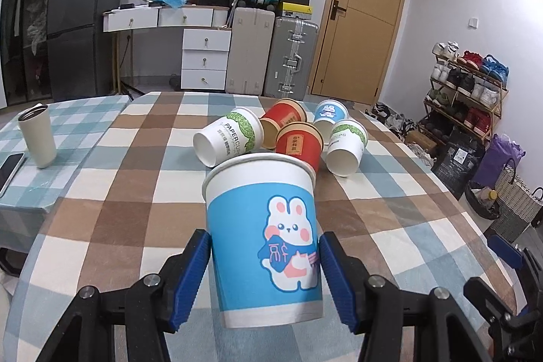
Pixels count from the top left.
### If the red cup at column 300, row 140 and the blue-and-white cup at column 258, row 197 were towed in a line straight toward the camera, would the red cup at column 300, row 140 be in front?
no

### If the lens is focused on the blue-and-white cup at column 258, row 197, should I tell the photographer to turn the focus nearer or farther to sharpen the red cup at column 300, row 140?
farther

### A scanner reads this picture one horizontal line at a time, beginning with the top line. Which of the blue-and-white cup at column 258, row 197 or the red cup at column 300, row 140 does it reach first?
the red cup

